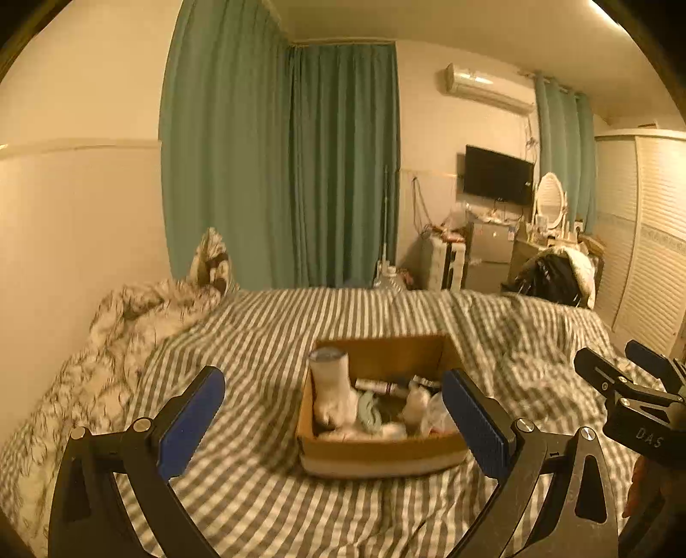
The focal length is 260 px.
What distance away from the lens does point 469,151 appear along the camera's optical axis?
181.0 centimetres

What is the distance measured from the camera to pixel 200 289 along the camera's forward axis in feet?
1.719

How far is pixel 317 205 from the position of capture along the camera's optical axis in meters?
2.264

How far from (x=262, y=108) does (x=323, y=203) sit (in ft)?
3.415

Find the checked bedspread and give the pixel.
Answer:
[257, 339]

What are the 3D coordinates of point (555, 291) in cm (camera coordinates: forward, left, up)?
(105.2, -119.7, 1.4)

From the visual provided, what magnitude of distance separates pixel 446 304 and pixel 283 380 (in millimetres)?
456

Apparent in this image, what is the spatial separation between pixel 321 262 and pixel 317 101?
60.46 inches

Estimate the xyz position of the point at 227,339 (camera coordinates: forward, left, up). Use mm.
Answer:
(516, 222, -95)

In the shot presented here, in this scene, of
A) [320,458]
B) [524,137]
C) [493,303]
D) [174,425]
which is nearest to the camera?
[174,425]

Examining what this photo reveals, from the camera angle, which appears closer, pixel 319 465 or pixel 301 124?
pixel 319 465

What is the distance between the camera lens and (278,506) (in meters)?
0.207

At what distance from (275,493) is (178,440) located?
235 mm

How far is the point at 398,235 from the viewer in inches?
88.42

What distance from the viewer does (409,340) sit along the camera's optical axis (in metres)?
0.400

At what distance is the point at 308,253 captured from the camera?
242.4 centimetres

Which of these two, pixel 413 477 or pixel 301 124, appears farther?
pixel 301 124

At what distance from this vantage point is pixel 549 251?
1137 millimetres
